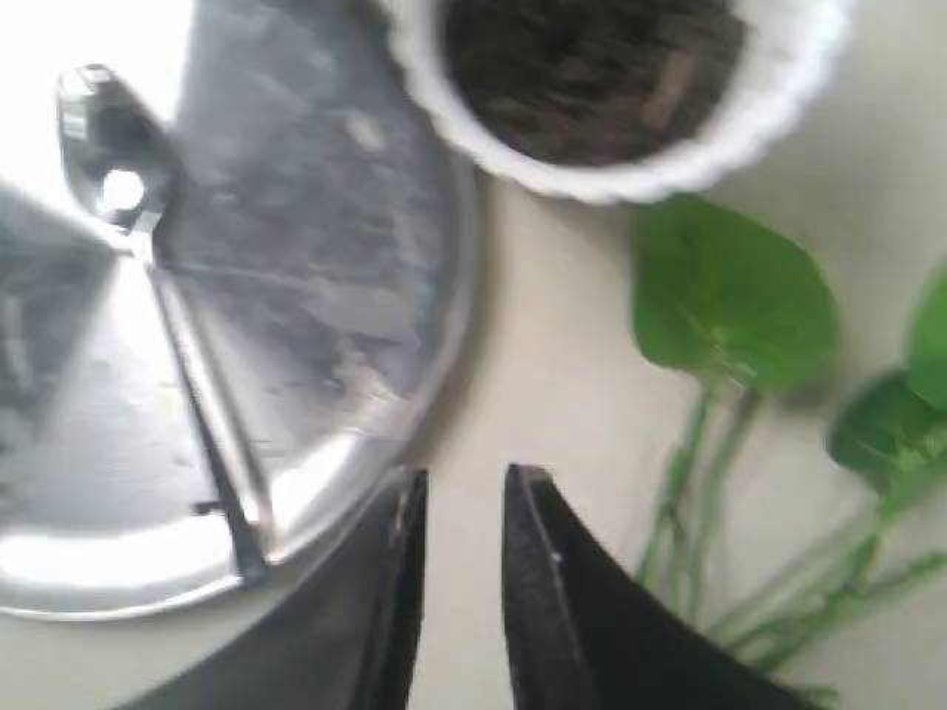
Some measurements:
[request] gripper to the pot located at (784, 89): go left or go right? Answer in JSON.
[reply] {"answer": "right"}
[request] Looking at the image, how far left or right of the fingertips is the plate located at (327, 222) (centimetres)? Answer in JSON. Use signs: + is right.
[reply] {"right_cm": -5.3}
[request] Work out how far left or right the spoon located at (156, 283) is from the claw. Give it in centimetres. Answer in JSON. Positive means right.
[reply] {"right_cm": -11.8}
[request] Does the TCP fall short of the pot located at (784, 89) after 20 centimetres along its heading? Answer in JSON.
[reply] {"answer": false}
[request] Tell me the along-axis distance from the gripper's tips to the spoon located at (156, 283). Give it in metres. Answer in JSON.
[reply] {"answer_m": 0.166}
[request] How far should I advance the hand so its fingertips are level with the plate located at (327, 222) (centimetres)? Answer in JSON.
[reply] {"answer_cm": 17.5}
